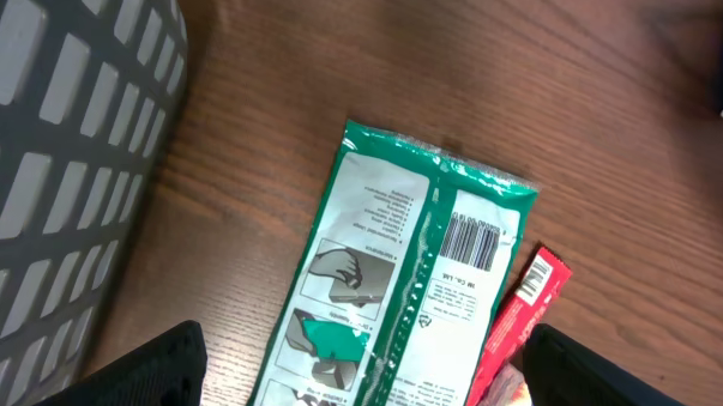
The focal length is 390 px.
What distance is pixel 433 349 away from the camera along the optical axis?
25.1cm

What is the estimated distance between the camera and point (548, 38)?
0.29 meters

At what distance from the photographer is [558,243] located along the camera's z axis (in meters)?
0.29

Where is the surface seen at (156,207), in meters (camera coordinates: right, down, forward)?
(-0.133, 0.003, 0.252)

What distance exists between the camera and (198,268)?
0.25 m

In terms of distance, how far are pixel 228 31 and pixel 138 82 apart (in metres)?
0.12

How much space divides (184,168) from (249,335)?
11.9cm

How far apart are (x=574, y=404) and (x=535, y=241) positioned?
0.23m

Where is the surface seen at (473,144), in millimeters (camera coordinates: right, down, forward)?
(81, -42, 282)

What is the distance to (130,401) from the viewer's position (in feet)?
0.22

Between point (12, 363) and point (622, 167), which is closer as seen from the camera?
point (12, 363)

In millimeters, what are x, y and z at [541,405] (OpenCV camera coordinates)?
(40, 45, 86)

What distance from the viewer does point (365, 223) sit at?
0.829 feet

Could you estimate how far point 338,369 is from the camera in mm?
245

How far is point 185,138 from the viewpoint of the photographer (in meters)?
0.26

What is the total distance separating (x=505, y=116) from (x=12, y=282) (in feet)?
0.94

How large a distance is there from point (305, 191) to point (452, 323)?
13.1cm

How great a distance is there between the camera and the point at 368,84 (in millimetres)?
274

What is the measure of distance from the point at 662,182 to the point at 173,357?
1.164 feet

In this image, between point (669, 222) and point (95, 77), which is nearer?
point (95, 77)

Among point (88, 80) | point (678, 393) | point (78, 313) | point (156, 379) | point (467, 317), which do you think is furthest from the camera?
point (678, 393)

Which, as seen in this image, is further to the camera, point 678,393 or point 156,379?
point 678,393

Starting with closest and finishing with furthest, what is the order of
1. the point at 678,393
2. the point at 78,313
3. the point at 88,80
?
the point at 88,80
the point at 78,313
the point at 678,393
